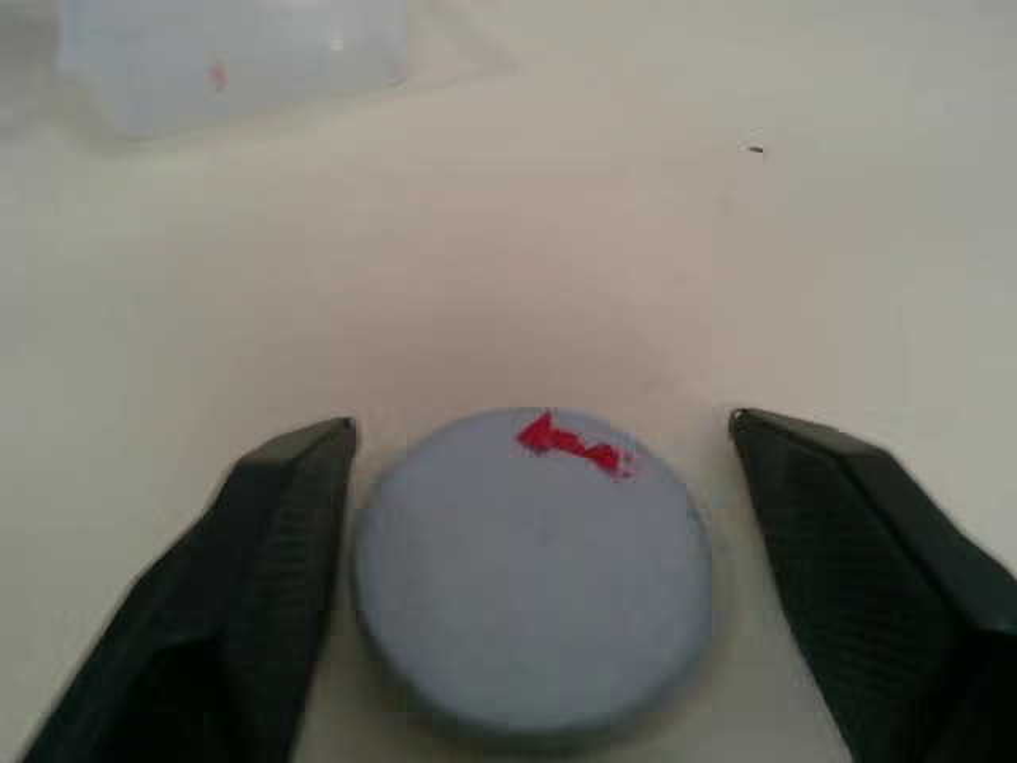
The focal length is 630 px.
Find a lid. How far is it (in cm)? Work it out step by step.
Position in the image: (534, 573)
Endpoints: (355, 574), (711, 574)
Span in the image = 711 - 355 = 356 px
Real span ~ 4.6 cm
Distance from the camera = focal length * real span / span in the image = 630 * 4.6 / 356 = 8.1 cm
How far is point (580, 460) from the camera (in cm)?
8.7
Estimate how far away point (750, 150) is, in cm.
17.7
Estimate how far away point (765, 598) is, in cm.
9.2
